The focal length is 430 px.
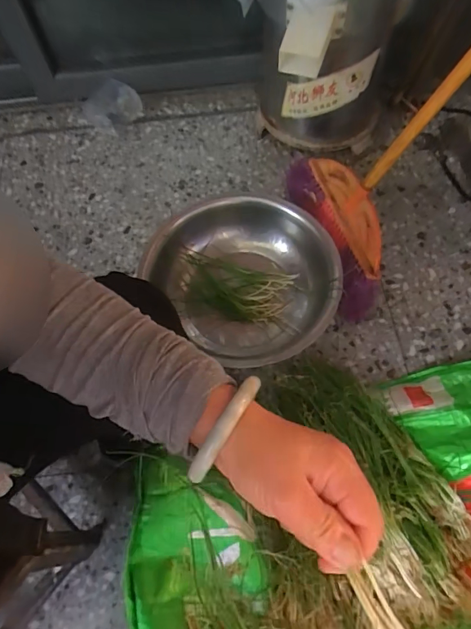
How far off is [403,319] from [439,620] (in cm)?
44.0

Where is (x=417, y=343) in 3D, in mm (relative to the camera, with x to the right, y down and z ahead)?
(322, 49, 772)

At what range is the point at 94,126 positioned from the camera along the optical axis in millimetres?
996

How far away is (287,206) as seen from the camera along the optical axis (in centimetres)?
79.4

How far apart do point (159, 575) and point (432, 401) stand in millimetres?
470

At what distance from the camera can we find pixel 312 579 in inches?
23.78

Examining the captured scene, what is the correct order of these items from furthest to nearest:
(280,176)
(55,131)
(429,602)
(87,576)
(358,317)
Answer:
(55,131), (280,176), (358,317), (87,576), (429,602)

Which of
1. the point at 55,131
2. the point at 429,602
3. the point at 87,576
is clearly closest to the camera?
the point at 429,602

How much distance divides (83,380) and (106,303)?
5.4 centimetres

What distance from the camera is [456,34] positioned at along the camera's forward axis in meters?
0.834

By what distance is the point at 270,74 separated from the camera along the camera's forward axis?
959 millimetres

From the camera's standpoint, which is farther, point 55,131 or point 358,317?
point 55,131

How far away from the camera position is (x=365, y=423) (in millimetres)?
669

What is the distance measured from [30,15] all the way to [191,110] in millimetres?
384

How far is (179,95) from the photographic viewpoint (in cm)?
103.2

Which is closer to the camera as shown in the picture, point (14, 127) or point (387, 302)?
point (387, 302)

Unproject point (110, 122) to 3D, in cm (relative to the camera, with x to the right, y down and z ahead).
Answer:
(-29.0, -44.4, 98.2)

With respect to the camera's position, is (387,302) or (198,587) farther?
(387,302)

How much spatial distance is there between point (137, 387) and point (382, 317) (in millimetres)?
615

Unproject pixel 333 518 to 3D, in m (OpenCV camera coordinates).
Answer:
(0.055, 0.114, 0.251)

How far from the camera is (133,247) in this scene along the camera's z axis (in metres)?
0.895

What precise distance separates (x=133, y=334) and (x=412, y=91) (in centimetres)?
96.5

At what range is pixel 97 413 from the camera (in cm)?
31.4
